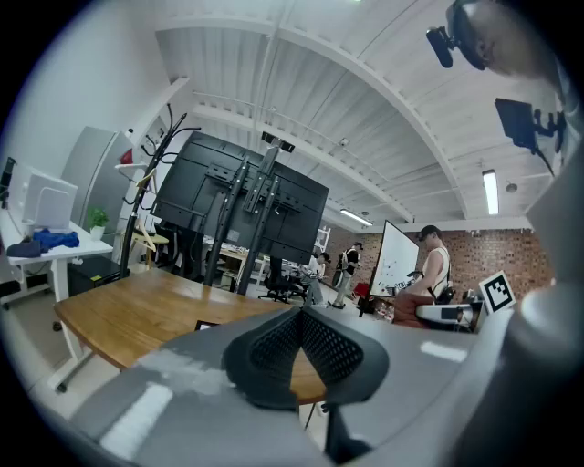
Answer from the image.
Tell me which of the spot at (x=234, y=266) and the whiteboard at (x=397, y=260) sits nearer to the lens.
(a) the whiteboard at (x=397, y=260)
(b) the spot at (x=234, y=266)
a
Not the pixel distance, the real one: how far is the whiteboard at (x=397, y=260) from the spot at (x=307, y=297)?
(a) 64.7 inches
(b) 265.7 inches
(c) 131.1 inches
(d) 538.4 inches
a
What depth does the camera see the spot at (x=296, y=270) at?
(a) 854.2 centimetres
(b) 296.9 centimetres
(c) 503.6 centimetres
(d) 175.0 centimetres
b
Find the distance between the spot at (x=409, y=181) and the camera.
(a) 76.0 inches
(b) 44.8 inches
a
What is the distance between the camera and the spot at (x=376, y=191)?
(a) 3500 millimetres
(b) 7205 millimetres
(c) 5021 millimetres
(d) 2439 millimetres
d
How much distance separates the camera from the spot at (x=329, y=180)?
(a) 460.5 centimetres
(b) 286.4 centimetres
b
